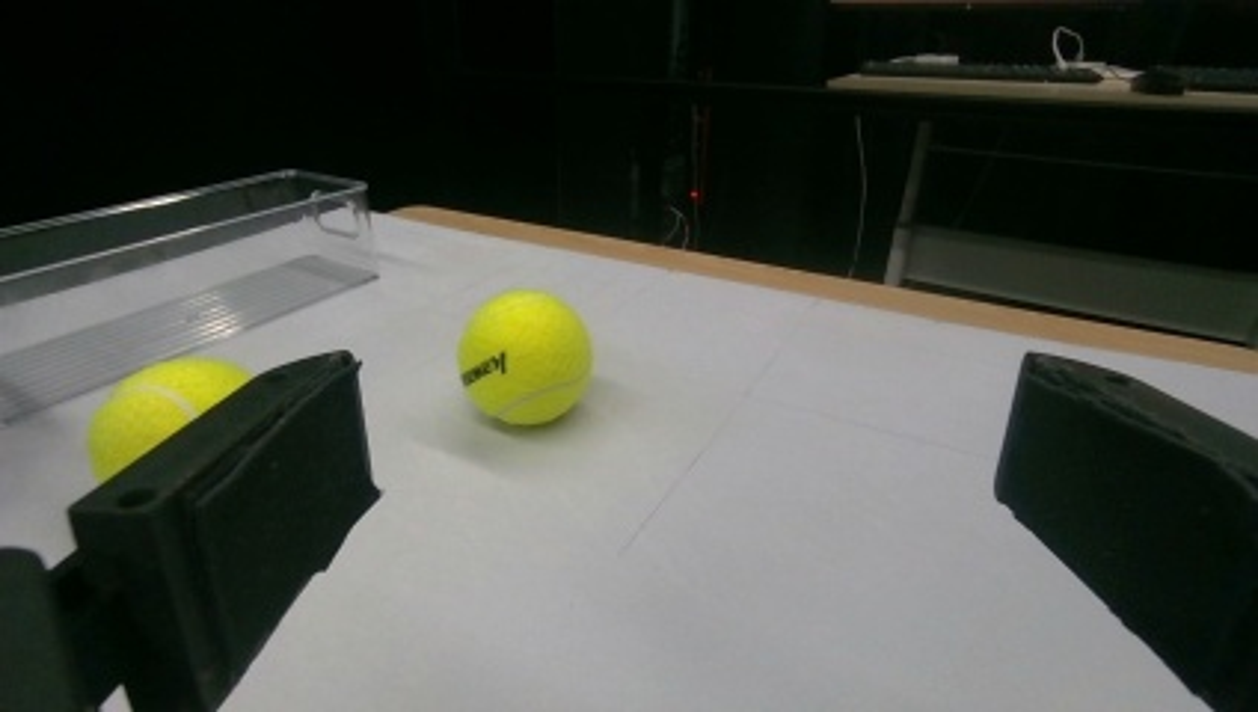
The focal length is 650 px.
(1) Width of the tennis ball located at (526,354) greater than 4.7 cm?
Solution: Yes.
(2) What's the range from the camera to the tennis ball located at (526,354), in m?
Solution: Approximately 0.289 m.
